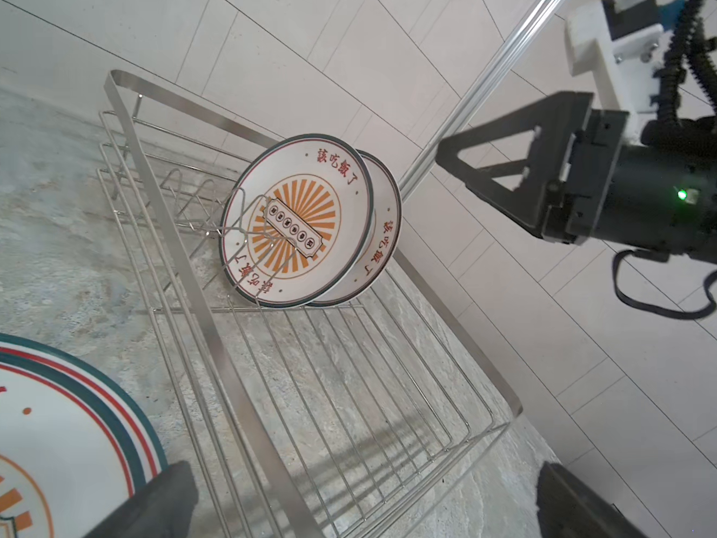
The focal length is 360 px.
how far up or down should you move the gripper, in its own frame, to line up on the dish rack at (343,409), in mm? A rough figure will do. down: 199 mm
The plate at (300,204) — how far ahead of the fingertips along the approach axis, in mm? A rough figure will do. 319 mm
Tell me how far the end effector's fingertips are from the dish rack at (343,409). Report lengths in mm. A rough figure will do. 295 mm
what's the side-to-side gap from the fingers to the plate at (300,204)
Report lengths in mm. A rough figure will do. left: 64 mm
